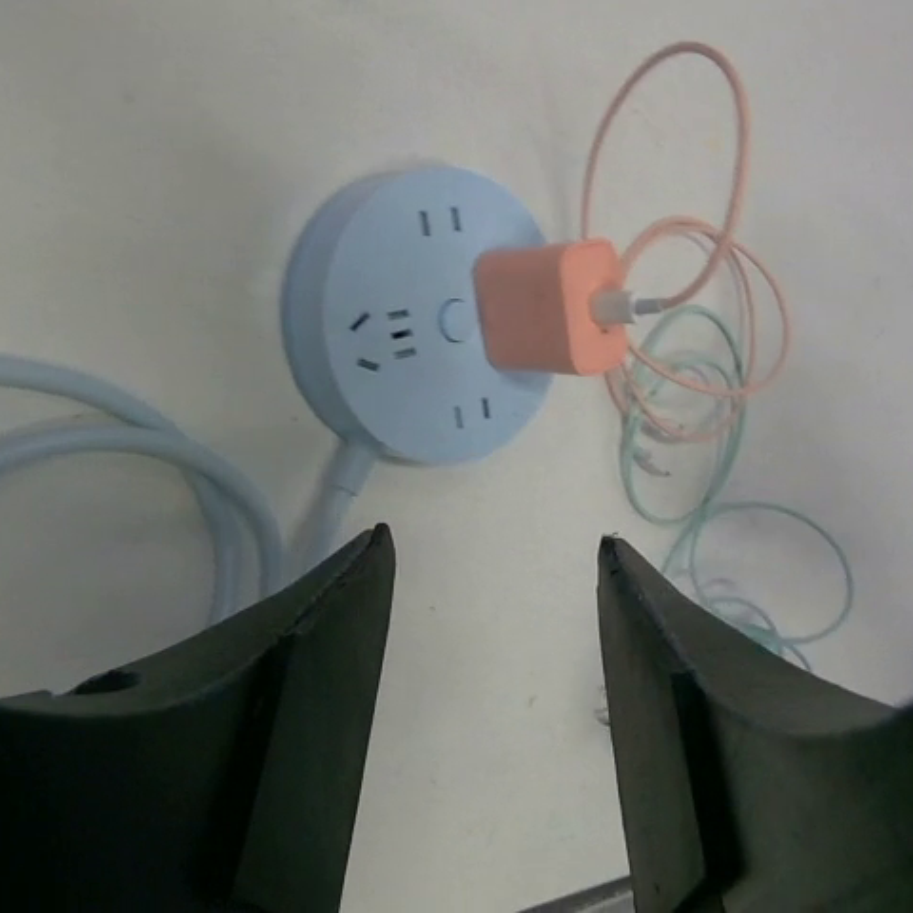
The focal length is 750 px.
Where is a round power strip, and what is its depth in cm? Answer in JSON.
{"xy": [385, 347], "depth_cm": 23.8}
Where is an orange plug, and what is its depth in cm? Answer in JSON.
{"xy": [537, 293], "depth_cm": 23.5}
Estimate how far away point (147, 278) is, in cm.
21.5
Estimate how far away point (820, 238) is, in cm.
46.5
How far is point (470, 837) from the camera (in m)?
0.34
